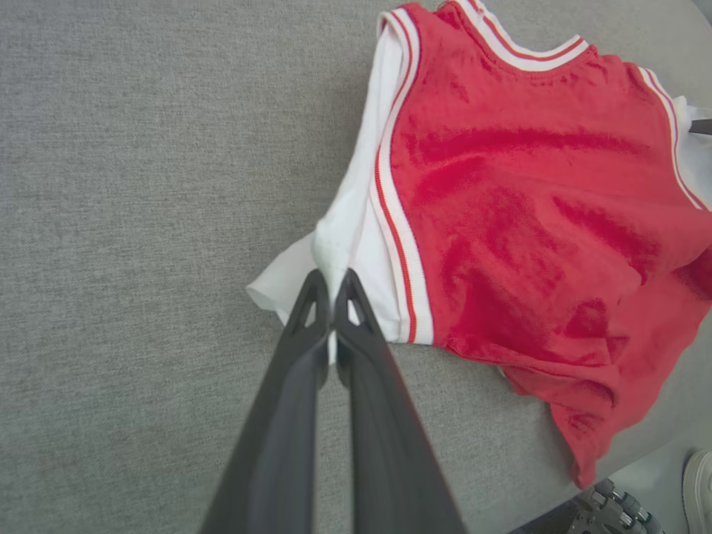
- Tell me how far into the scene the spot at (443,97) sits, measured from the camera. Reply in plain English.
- About 8.1 in from the camera.
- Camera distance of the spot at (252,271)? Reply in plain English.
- That's 6.4 in.
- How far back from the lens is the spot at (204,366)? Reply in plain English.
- Roughly 5.9 in.
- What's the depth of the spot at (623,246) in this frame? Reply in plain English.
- The camera is 9.1 in from the spot at (623,246).
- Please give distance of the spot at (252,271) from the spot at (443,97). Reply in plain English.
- They're about 5.7 in apart.
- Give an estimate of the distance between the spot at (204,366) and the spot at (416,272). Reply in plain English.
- Roughly 4.3 in in a straight line.
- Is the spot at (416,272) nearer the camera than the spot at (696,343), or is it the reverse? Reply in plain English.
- Going with the spot at (416,272).
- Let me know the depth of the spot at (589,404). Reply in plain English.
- Roughly 8.5 in from the viewpoint.
